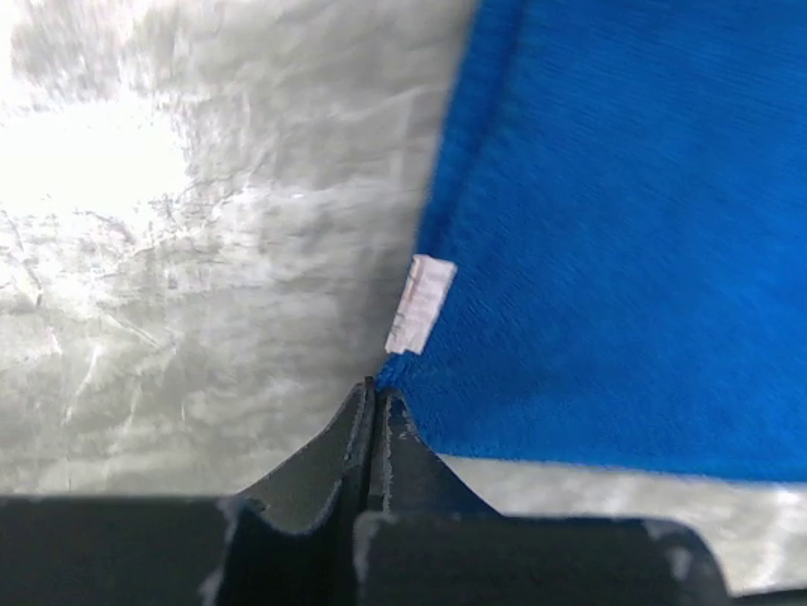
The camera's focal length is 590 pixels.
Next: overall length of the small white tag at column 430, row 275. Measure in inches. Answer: 1.0
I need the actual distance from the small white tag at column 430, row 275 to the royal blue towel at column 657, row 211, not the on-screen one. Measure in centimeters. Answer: 6.2
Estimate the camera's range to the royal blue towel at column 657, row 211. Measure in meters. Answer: 0.151
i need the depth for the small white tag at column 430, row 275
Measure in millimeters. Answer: 143
